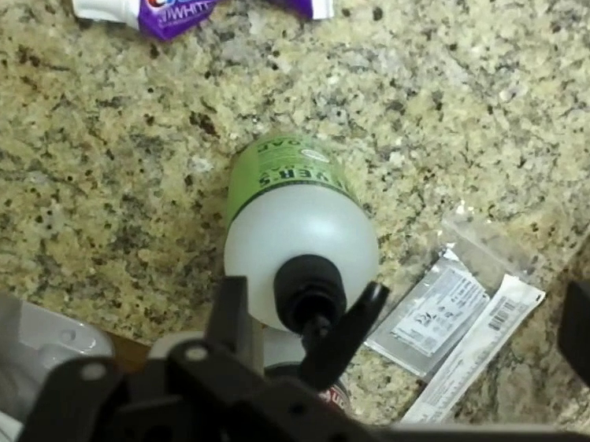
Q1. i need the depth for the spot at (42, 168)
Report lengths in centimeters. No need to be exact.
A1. Depth: 34 cm.

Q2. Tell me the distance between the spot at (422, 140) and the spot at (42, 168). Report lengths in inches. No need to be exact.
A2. I get 9 in.

